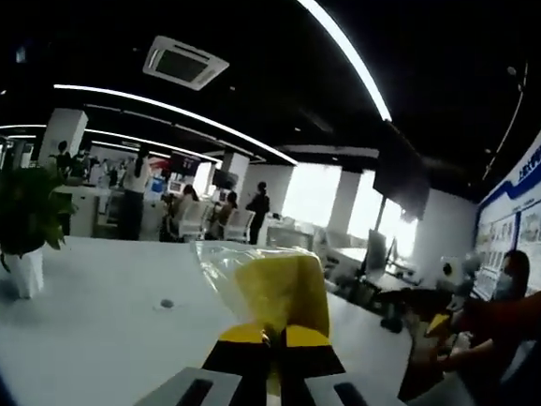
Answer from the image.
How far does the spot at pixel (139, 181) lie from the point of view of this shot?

I'd estimate 215cm.

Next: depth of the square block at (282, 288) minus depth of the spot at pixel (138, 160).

About -200cm.

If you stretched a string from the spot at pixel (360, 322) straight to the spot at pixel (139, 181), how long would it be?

Looks like 267cm.

